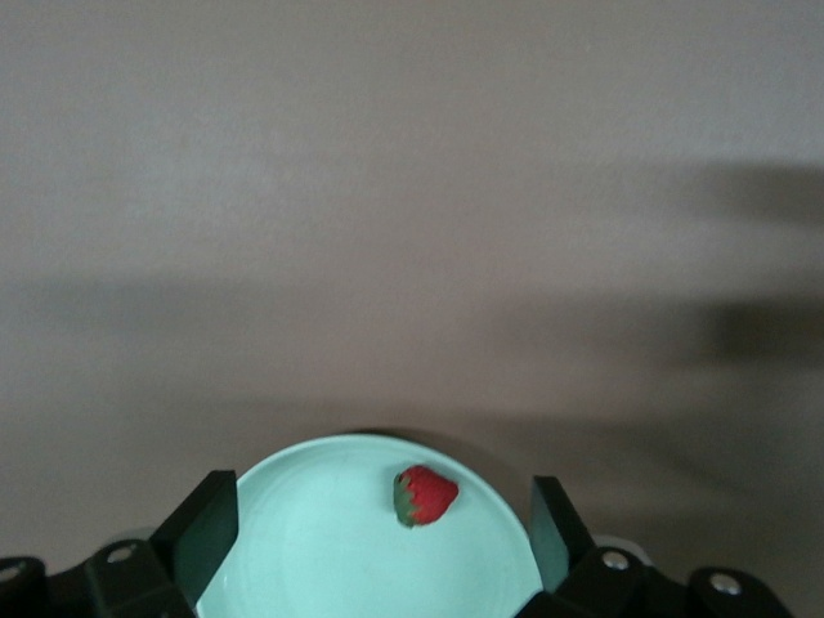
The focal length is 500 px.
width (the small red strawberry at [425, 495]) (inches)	1.2
